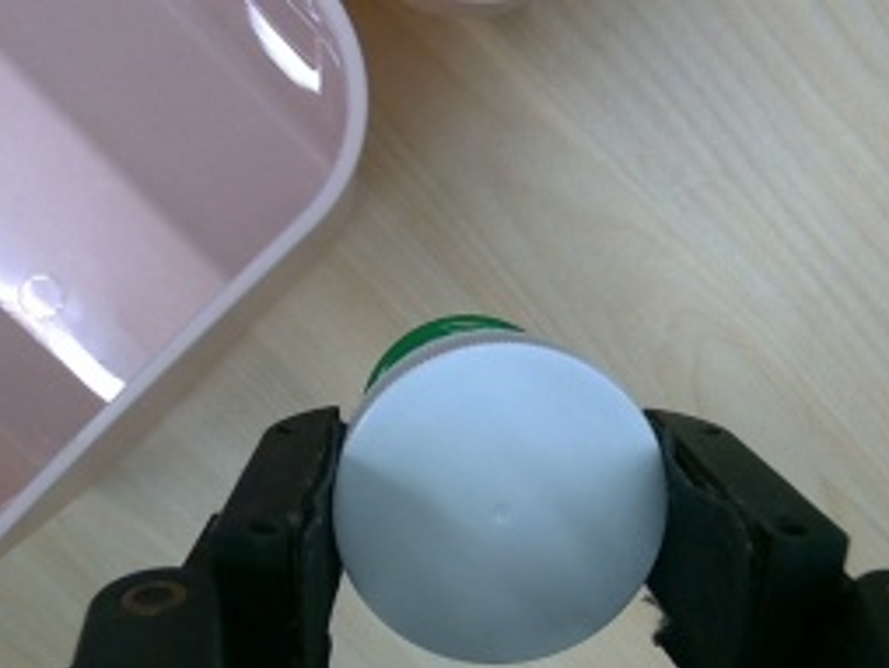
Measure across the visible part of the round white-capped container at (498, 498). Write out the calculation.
Physical size ~ 3.6 cm
Edges: (425, 648), (572, 354)
Size in pixels = sqrt((572 - 425)**2 + (648 - 354)**2) = 329 px
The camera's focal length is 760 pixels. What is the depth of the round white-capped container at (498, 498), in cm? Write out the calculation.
Distance = focal length * physical size / size in pixels = 760 * 3.6 / 329 = 8.3 cm
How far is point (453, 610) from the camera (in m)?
0.083
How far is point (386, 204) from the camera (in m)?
0.242
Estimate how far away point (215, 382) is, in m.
0.249
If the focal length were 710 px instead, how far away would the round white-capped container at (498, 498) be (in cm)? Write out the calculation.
Distance = focal length * physical size / size in pixels = 710 * 3.6 / 329 = 7.8 cm
